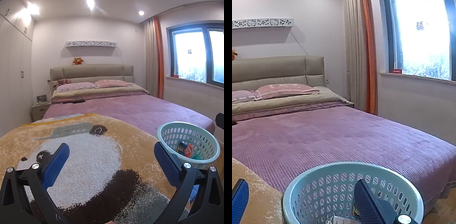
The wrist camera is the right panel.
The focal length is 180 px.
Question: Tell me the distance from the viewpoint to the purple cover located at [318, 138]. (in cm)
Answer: 105.9 centimeters

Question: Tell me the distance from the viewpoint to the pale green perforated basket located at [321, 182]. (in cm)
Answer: 40.6 centimeters

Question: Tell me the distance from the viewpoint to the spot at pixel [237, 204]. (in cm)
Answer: 8.2 centimeters

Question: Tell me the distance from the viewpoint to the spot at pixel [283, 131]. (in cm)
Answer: 118.4 centimeters

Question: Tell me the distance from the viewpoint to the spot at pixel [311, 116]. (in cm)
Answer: 159.1 centimeters

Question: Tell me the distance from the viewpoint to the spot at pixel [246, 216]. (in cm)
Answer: 20.5 centimeters

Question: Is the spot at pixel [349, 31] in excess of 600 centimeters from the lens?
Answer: nope

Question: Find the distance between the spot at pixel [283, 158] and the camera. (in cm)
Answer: 79.5 centimeters

